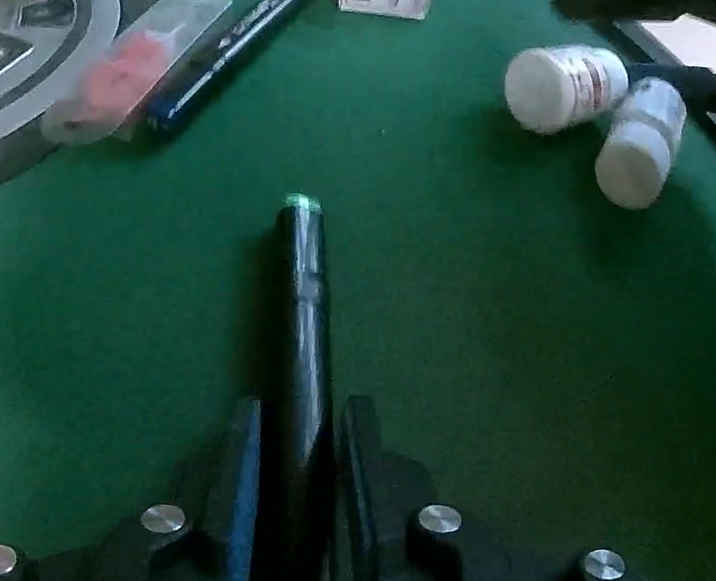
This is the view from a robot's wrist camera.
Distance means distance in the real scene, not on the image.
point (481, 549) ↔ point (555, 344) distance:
105 millimetres
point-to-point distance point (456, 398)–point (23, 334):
117 millimetres
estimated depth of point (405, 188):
185 millimetres
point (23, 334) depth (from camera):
123 millimetres
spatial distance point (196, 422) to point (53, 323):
47 millimetres
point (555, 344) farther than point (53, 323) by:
38 millimetres
